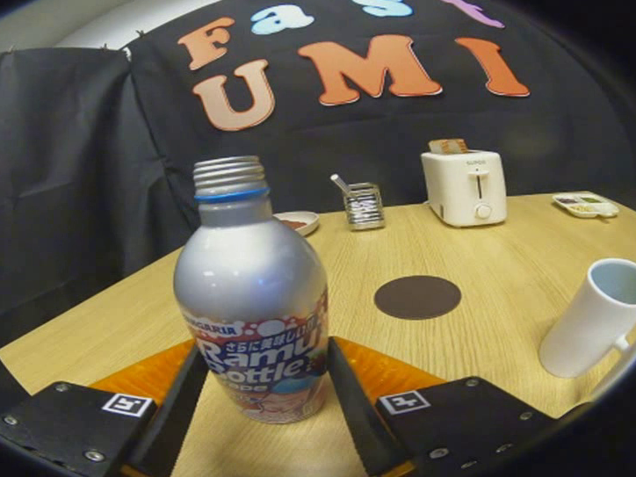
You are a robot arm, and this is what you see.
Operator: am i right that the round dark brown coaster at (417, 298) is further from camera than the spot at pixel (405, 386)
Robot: Yes
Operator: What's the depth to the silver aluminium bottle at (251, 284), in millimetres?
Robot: 98 mm
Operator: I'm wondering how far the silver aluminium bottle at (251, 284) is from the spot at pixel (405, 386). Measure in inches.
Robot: 3.0 in
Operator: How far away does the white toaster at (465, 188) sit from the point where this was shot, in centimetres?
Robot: 49.3 cm
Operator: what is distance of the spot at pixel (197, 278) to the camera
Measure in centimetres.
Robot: 9.8 cm
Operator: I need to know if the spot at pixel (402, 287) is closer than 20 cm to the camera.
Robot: No
